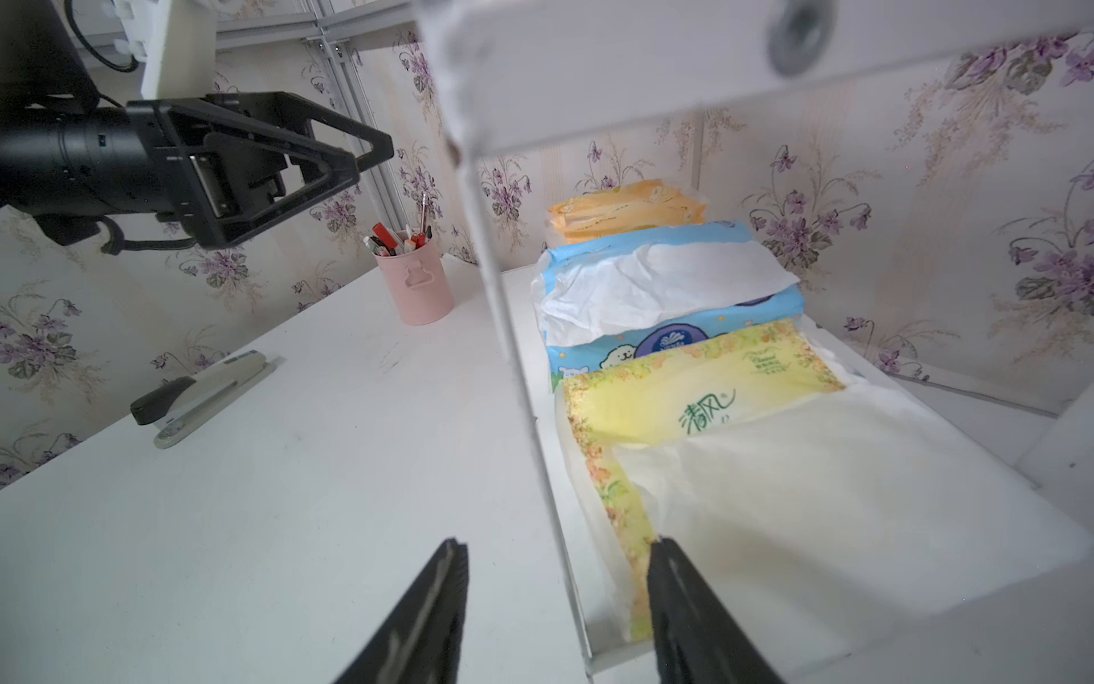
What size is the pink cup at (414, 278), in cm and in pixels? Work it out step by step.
Real size ≈ 11.1 cm
Endpoints: (406, 253), (429, 322)
Size in pixels = √((429 − 406)² + (322 − 253)²) = 73 px
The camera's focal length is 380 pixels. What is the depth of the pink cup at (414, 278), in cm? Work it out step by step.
Depth = focal length × real size ÷ size in pixels = 380 × 11.1 ÷ 73 = 57.8 cm
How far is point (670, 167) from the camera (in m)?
0.494
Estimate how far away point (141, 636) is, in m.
0.324
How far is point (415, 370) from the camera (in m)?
0.540
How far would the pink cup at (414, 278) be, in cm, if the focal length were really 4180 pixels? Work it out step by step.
Depth = focal length × real size ÷ size in pixels = 4180 × 11.1 ÷ 73 = 635.6 cm
